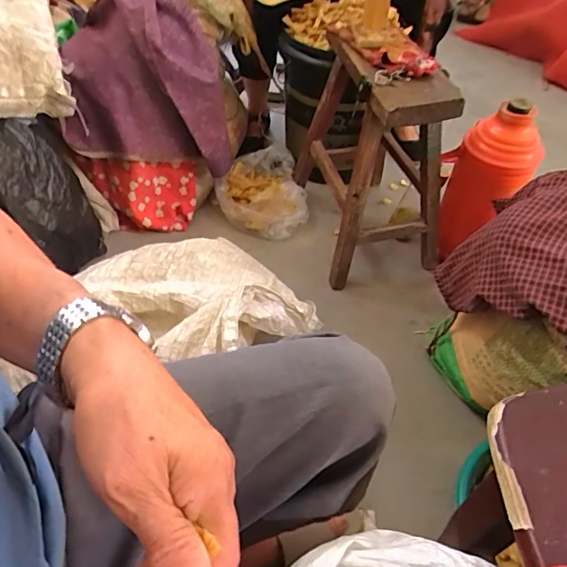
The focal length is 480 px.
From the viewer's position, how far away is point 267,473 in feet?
1.298

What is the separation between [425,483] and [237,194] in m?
0.790

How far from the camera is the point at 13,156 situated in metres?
0.886

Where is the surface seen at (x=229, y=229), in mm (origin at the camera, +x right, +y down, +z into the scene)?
(-134, -133, 1190)

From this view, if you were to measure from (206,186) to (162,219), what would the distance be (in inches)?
5.54

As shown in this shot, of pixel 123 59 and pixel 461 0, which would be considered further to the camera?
pixel 461 0

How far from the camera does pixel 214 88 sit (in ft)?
3.479

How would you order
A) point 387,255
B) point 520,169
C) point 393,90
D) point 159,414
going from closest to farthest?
point 159,414 → point 393,90 → point 520,169 → point 387,255

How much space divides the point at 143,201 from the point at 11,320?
919mm

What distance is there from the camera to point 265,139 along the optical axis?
1.414m

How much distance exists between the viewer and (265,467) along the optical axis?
0.395m

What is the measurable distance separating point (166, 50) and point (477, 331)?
80.2 centimetres

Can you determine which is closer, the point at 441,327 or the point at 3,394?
the point at 3,394

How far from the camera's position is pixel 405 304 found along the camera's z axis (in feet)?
3.528

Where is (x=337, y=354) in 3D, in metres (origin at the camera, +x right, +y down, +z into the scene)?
(0.046, 0.061, 0.412)

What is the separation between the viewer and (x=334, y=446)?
0.391 meters

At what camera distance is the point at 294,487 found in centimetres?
39.6

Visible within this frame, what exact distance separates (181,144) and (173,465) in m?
0.968

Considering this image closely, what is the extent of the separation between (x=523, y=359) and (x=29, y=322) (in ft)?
2.213

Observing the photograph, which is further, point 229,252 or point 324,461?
point 229,252

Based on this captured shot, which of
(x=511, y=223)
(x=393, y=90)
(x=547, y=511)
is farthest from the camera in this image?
(x=393, y=90)

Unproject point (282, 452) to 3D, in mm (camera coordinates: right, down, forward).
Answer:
(-1, 137, 392)

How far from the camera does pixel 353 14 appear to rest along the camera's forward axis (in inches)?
41.03
